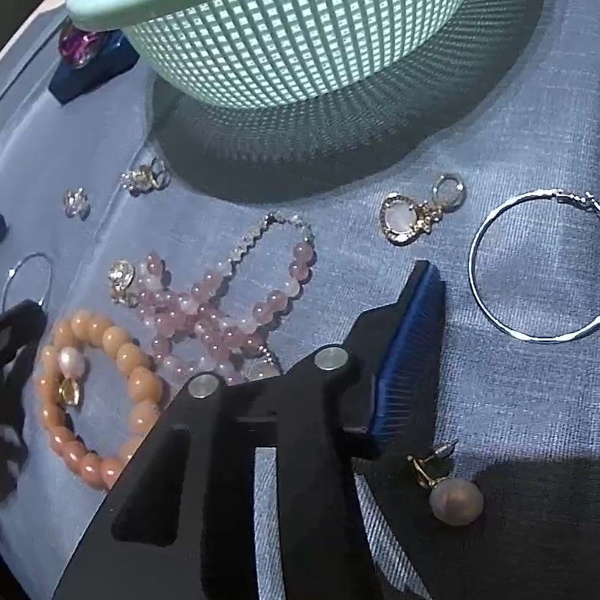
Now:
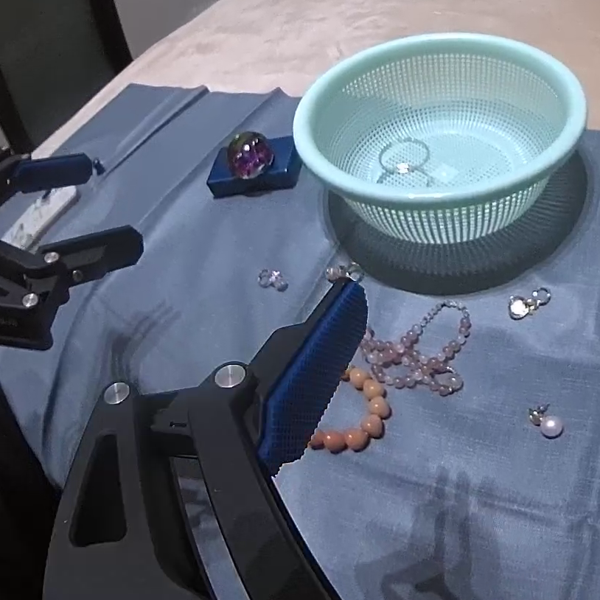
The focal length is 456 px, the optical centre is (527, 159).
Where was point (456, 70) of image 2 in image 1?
out of view
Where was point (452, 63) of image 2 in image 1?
out of view
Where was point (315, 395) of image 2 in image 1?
on the gripper
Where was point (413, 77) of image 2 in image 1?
out of view
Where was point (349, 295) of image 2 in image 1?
on the gripper
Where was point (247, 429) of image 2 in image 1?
on the gripper
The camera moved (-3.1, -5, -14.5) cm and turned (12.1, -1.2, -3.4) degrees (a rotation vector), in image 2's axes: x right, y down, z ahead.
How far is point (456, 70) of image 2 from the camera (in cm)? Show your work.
Match in image 1: out of view, so can't triangulate
Depth by eye ≈ 39.6 cm
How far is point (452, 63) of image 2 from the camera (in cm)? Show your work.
Match in image 1: out of view, so can't triangulate
Depth by eye ≈ 39.2 cm
